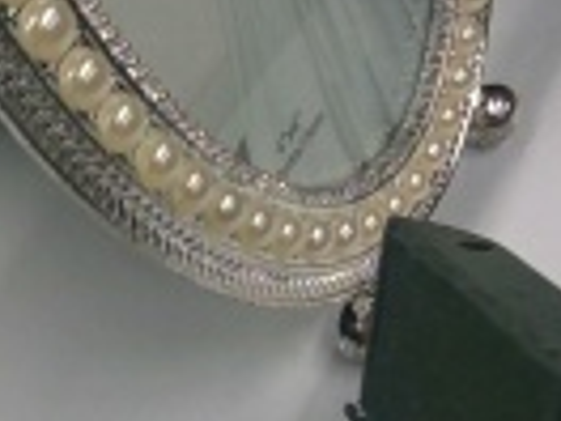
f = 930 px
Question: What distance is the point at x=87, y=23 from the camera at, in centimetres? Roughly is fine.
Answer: 11 centimetres

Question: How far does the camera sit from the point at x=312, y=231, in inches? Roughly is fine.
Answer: 6 inches

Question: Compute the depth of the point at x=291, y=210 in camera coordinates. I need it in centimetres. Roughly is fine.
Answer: 15 centimetres

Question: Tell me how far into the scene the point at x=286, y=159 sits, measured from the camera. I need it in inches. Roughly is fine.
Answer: 6 inches

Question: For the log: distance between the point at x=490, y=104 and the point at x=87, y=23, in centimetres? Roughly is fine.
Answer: 11 centimetres

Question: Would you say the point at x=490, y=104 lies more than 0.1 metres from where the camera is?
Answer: yes

